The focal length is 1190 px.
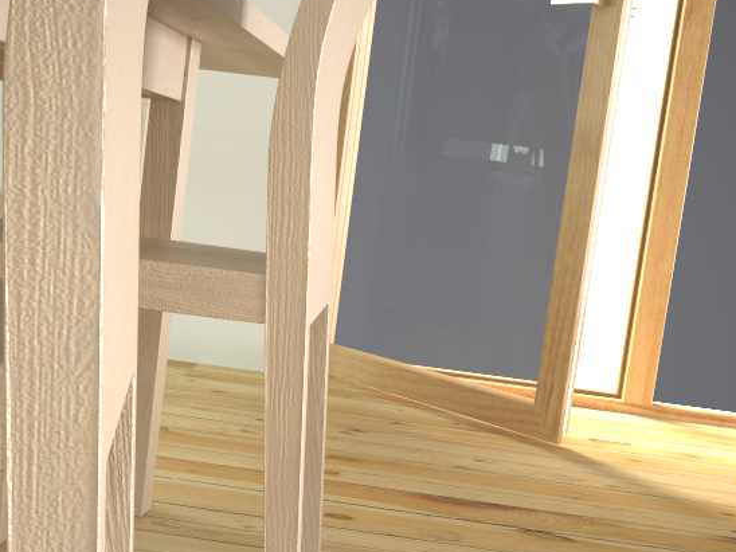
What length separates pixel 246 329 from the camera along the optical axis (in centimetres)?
328

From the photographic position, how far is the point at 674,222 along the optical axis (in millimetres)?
3333

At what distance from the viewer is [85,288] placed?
0.53 metres

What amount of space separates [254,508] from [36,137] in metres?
1.47

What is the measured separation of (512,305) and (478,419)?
29 cm

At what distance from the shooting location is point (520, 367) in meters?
2.82

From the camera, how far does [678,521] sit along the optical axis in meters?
2.20

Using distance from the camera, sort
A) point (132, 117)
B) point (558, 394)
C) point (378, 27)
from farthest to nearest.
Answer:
point (378, 27) → point (558, 394) → point (132, 117)

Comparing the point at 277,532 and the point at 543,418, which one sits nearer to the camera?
the point at 277,532

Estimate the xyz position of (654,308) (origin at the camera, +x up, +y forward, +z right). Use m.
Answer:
(-0.09, 3.35, 0.80)

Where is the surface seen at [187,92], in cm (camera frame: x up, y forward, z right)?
(27, 174, -26)

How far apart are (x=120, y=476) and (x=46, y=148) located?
396mm

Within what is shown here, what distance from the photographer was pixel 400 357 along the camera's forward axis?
3114 millimetres

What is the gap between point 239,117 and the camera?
324 centimetres

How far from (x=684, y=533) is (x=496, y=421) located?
30.8 inches

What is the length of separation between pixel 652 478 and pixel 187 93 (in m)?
1.38

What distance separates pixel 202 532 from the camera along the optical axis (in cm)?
175

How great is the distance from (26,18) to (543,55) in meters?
2.40

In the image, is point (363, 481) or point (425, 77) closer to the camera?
point (363, 481)

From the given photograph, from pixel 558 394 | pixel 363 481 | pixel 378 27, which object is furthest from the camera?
pixel 378 27

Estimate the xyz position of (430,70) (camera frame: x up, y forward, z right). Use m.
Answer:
(0.53, 3.08, 0.16)

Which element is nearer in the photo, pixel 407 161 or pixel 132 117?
pixel 132 117

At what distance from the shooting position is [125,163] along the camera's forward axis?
690mm
